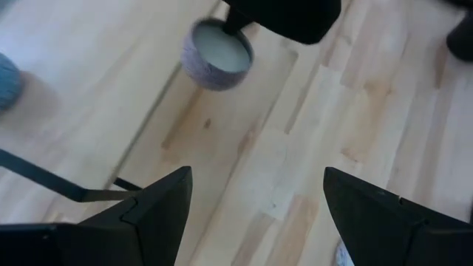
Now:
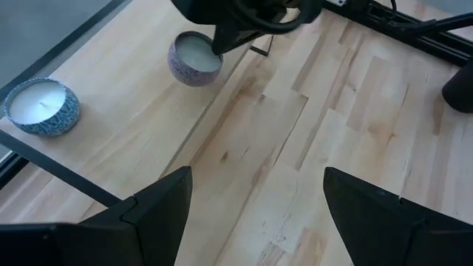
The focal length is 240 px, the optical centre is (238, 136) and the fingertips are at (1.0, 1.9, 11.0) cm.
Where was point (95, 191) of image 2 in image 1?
[49, 178]
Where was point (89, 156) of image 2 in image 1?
[38, 136]
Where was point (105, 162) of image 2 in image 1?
[57, 142]
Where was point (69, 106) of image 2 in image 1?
[3, 75]
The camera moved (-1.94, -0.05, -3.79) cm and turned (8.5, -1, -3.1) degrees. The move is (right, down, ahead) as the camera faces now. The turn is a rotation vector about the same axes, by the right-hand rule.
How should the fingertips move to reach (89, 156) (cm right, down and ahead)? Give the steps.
In image 1: (38, 136)
Lens distortion: small
With the camera's turn undone = (38, 136) rotated by (-8.5, 1, 3.1) degrees = (43, 161)
Shift in x = 43 - 89 = -46 px
Pixels from centre = 43 - 238 = -195 px
Depth = (focal length * move right - pixels from centre * move ahead) / shift = (240 * (-1.94) - (-195) * (-3.79)) / (-46) = (-465.6 - 739.05) / (-46) = -1204.65 / (-46) = 26.2 cm
Right of the camera = (x - centre x) * depth / focal length = (89 - 238) * 26.2 / 240 = -16.3 cm
Down from the camera = (y - centre y) * depth / focal length = (156 - 136) * 26.2 / 240 = 2.2 cm
From the fingertips = (right, down, depth) - fingertips = (-16.3, 2.2, 26.2) - (1.0, 1.9, 11.0) = (-17.3, 0.3, 15.2) cm
Between the fingers? no
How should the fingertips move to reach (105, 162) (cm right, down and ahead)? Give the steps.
In image 1: (57, 142)
Lens distortion: small
With the camera's turn undone = (57, 142) rotated by (-8.5, 1, 3.1) degrees = (60, 168)
Shift in x = 60 - 105 = -45 px
Pixels from centre = 60 - 238 = -178 px
Depth = (focal length * move right - pixels from centre * move ahead) / shift = (240 * (-1.94) - (-178) * (-3.79)) / (-45) = (-465.6 - 674.62) / (-45) = -1140.22 / (-45) = 25.3 cm
Right of the camera ≈ -14.1 cm
Down from the camera ≈ 2.9 cm
From the fingertips = (right, down, depth) - fingertips = (-14.1, 2.9, 25.3) - (1.0, 1.9, 11.0) = (-15.1, 1.0, 14.3) cm
Between the fingers? no
